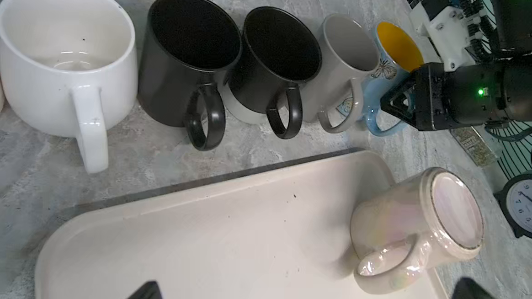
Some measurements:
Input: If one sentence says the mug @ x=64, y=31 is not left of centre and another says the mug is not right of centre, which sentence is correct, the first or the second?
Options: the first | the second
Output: the second
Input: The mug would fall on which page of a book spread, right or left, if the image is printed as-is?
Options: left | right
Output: left
